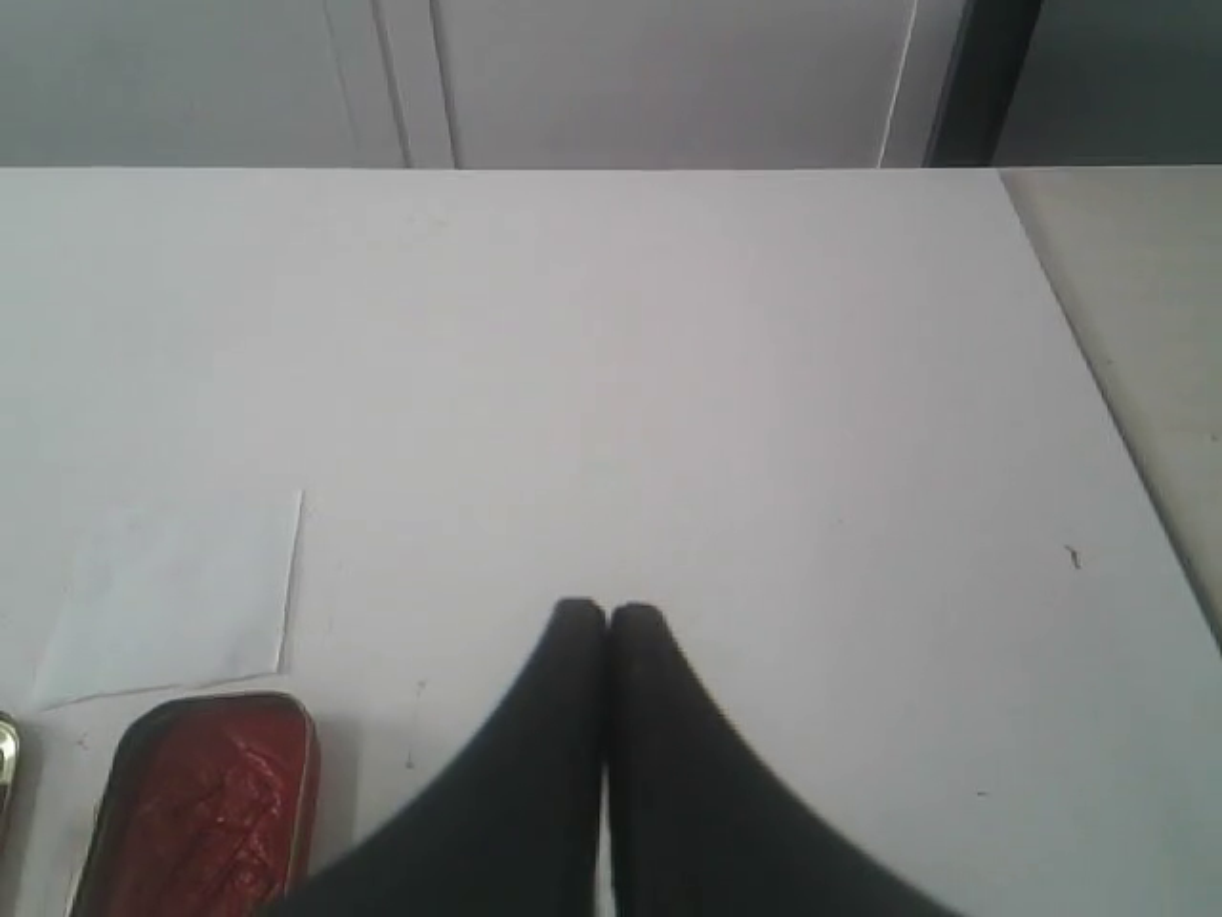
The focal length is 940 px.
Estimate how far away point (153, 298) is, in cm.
63.2
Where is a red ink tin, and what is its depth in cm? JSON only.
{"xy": [201, 809], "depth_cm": 40.2}
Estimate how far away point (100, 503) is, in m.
0.52
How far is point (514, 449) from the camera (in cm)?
52.9
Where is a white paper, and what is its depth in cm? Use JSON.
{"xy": [174, 595], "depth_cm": 48.0}
